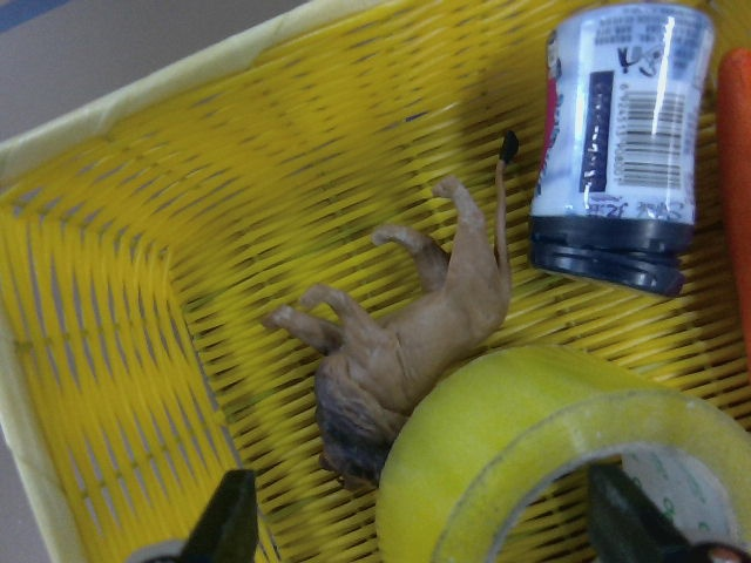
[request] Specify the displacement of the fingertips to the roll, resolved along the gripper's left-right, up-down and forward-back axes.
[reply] 2.8 centimeters right, 2.5 centimeters up, 1.5 centimeters back.
